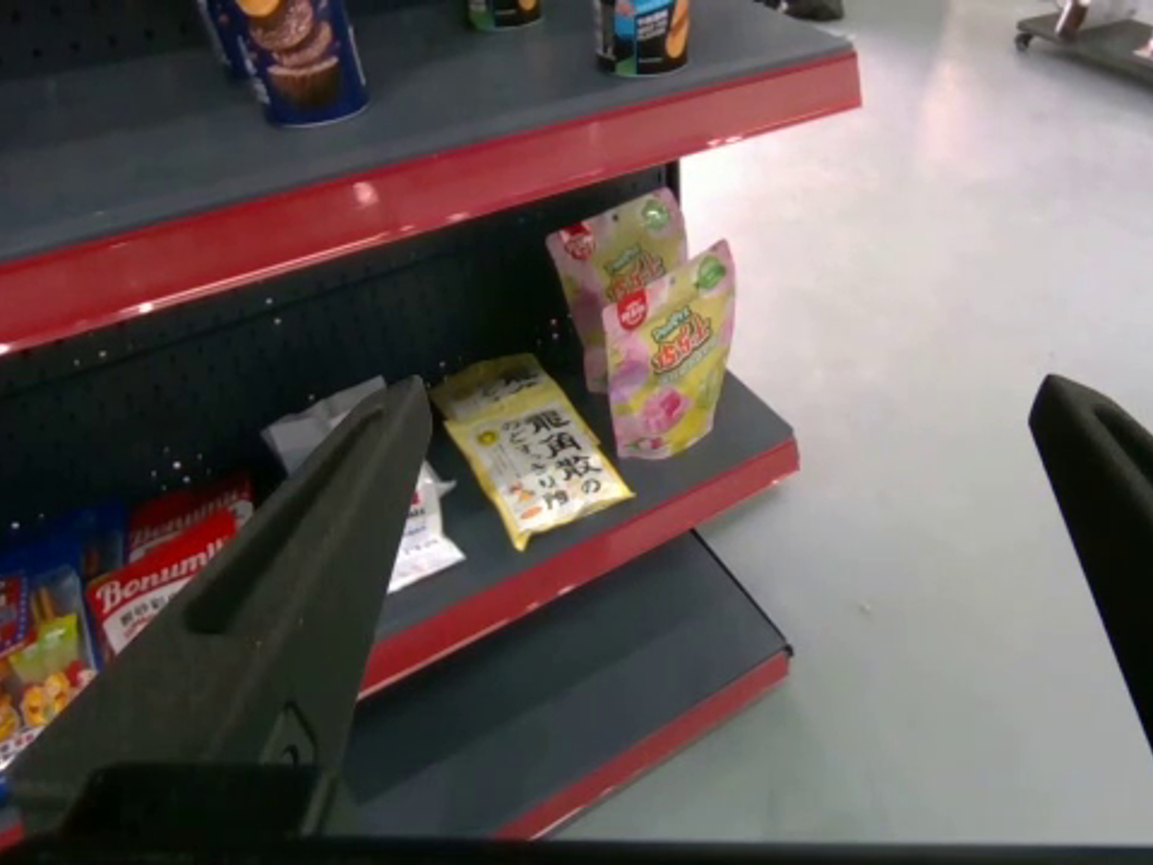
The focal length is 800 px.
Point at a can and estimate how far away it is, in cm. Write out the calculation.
Pixel: (644, 46)
Edge pixels: (599, 38), (688, 38)
Size in the image = 688 - 599 = 89 px
Actual size ≈ 5.7 cm
Depth = focal length · actual size / size in the image = 800 · 5.7 / 89 = 51.2 cm
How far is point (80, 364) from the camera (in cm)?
72.6
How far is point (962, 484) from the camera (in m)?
1.48
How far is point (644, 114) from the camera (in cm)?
49.1
